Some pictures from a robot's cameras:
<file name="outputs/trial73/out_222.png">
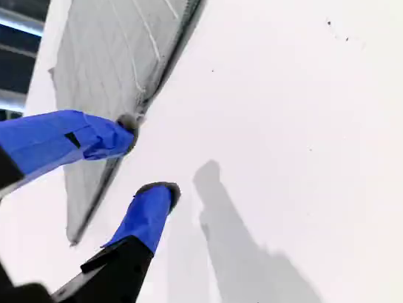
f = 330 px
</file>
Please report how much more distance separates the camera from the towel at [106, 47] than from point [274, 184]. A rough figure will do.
~14 cm

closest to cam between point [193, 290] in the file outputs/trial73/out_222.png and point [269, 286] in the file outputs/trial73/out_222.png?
point [269, 286] in the file outputs/trial73/out_222.png

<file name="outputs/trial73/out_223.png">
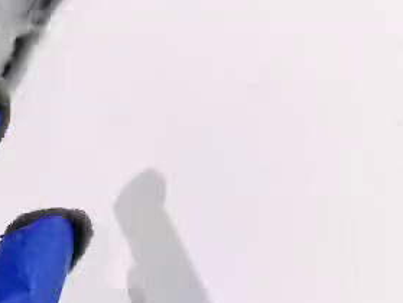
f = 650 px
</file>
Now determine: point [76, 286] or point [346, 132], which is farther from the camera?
point [76, 286]

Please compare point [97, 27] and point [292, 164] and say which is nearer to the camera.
point [292, 164]

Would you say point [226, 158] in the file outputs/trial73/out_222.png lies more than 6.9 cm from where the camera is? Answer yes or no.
yes

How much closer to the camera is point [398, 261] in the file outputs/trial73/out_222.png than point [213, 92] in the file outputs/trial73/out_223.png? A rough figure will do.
5 cm

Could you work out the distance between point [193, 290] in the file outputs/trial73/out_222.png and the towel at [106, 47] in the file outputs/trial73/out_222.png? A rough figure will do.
~19 cm

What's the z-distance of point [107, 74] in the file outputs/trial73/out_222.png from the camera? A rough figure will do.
~25 cm

